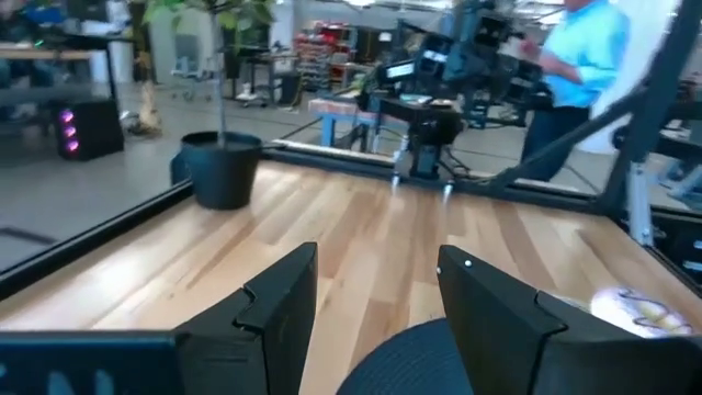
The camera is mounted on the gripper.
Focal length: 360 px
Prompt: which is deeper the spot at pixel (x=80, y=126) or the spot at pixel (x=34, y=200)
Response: The spot at pixel (x=80, y=126)

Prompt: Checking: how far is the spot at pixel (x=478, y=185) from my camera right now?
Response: 0.73 m

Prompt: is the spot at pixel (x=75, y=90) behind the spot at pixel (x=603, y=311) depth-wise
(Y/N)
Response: Y

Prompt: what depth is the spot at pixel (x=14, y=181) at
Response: 2.60 m

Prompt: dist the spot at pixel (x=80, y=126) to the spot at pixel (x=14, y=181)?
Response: 0.72 m

